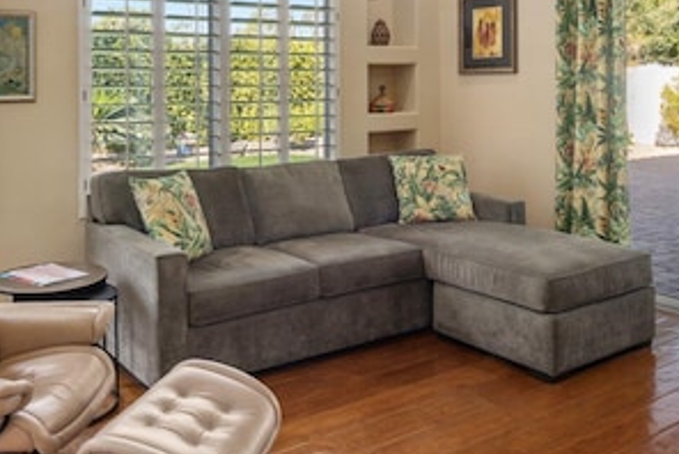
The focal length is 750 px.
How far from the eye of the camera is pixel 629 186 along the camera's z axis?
186 inches

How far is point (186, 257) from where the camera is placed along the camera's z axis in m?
3.35

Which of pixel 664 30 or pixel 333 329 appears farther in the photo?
pixel 664 30

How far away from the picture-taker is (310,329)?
3.73m

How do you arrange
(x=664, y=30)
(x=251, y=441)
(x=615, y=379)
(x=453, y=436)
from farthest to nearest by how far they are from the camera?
(x=664, y=30), (x=615, y=379), (x=453, y=436), (x=251, y=441)

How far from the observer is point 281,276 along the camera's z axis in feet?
11.7

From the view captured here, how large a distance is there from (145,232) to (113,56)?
1.04 metres

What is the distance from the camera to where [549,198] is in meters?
5.10

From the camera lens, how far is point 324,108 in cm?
494

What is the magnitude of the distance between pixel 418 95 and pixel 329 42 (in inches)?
37.1

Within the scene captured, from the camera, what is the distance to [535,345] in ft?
11.8

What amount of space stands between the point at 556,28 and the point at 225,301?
2827 millimetres

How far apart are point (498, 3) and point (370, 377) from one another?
2886mm

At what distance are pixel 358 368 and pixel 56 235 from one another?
177 centimetres

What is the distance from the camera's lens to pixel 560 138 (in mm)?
4813

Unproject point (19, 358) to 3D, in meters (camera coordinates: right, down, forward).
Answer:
(-1.14, 0.47, 2.60)

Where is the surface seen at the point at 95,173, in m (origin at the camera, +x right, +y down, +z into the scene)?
(-1.37, -0.30, 4.03)

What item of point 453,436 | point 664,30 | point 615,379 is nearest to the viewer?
point 453,436

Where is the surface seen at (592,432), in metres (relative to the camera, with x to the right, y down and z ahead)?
(0.96, 0.78, 3.11)

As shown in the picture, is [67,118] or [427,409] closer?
[427,409]

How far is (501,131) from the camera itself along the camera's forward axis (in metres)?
5.31

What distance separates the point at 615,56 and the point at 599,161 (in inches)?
24.8

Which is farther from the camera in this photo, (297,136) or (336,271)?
(297,136)
